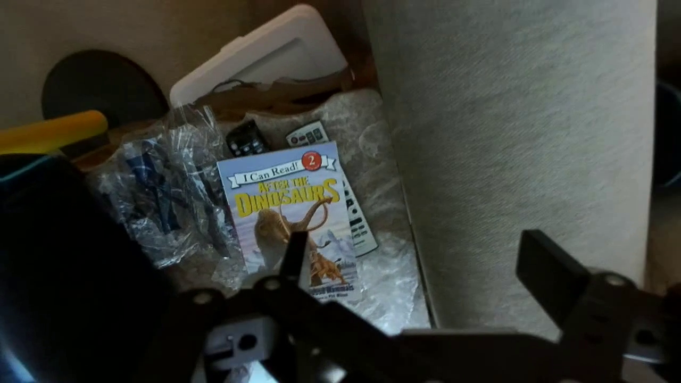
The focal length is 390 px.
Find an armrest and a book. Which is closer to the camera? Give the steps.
Armrest: pixel (511, 133), depth ≈ 35.5 cm
Book: pixel (290, 213), depth ≈ 52.0 cm
Compare the depths: 35.5 < 52.0
Closer to the camera: armrest
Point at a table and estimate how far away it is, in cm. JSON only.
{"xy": [384, 207], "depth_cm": 54.5}
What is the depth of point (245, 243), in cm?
53.3
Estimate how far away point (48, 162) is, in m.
0.47
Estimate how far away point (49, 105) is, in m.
1.08
